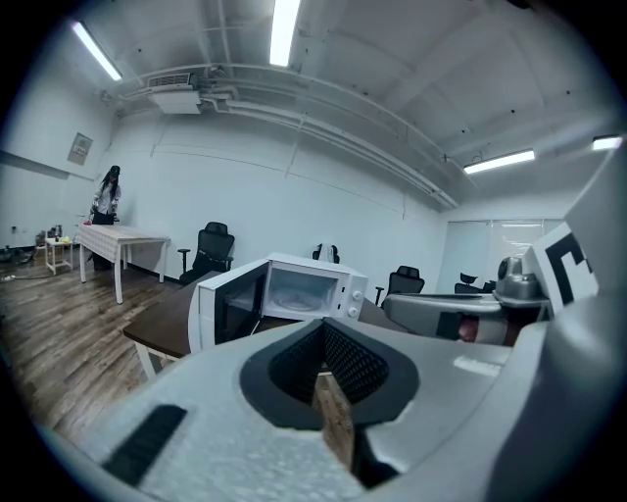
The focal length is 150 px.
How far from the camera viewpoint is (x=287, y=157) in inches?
86.58

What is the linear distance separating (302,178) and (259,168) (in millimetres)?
717

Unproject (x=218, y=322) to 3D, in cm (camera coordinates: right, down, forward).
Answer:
(-17.1, 12.8, 21.6)

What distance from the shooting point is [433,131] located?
1648 mm

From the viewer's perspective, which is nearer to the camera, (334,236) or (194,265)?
(194,265)

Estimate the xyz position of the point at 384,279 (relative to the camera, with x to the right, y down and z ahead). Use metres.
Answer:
(1.368, 0.619, 2.796)

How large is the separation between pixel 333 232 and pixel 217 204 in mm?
1920

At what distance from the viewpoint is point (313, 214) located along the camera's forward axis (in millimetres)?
2360

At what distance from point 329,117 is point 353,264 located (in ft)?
8.45

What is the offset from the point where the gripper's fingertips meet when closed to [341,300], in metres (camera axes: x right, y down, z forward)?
(0.101, 0.171, 0.512)

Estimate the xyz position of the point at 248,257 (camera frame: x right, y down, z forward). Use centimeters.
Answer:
(-104.0, 12.4, 213.4)

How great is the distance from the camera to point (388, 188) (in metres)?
2.74

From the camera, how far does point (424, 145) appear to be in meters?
2.13

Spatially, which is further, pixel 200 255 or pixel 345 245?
pixel 345 245

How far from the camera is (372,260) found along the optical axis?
8.837 ft

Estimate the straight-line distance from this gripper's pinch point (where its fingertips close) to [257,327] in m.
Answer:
0.50

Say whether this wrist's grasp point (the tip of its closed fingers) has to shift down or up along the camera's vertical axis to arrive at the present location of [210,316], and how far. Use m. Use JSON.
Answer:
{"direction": "down", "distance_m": 0.055}

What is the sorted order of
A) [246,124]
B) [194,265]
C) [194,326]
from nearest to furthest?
[194,326] < [194,265] < [246,124]

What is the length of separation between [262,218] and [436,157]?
11.823ft

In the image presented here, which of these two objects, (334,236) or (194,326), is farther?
(334,236)

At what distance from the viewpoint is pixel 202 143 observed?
1798 millimetres

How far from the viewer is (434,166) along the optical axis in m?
2.52

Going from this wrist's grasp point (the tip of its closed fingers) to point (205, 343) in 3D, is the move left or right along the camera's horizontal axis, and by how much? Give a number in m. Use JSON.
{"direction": "left", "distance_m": 0.201}

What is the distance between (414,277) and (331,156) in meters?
2.45

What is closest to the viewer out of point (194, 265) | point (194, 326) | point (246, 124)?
point (194, 326)

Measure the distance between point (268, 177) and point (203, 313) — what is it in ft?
7.80

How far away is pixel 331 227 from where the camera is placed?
245.0cm
